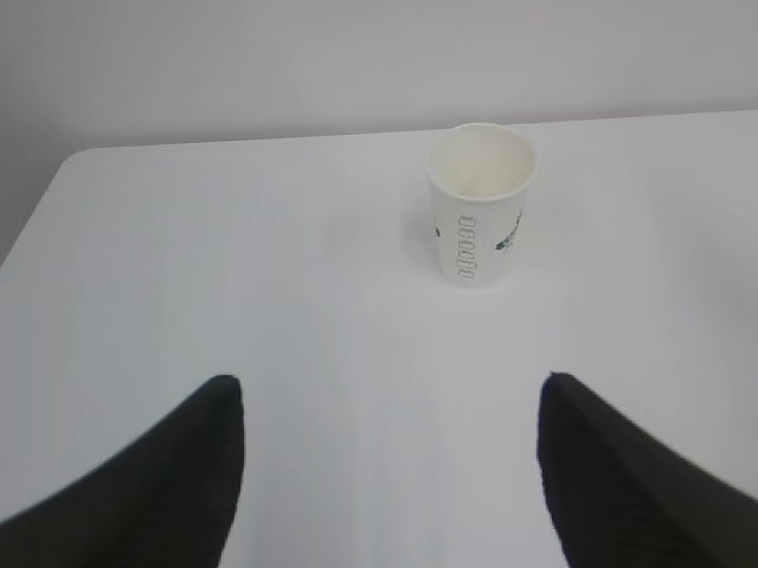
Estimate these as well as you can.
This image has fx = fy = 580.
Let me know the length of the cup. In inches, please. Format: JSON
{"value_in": 5.1}
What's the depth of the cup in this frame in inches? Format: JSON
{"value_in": 18.9}
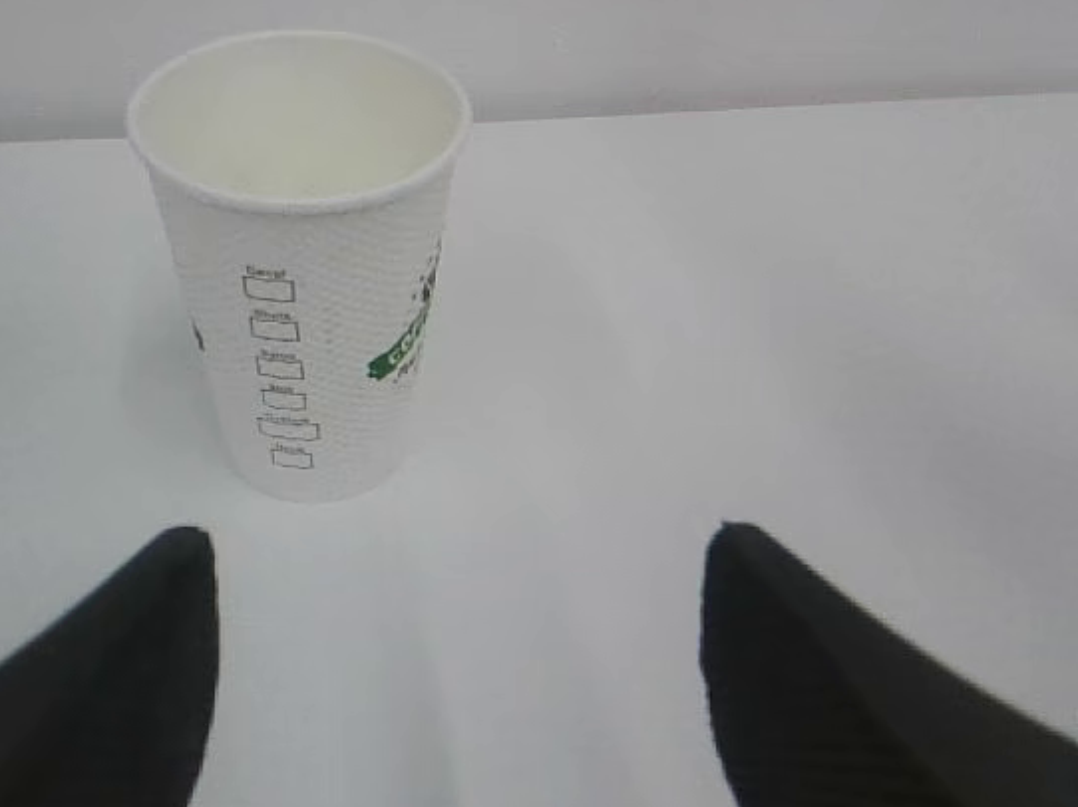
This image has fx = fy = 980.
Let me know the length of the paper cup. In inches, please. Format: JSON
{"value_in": 5.0}
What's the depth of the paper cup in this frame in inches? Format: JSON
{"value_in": 11.5}
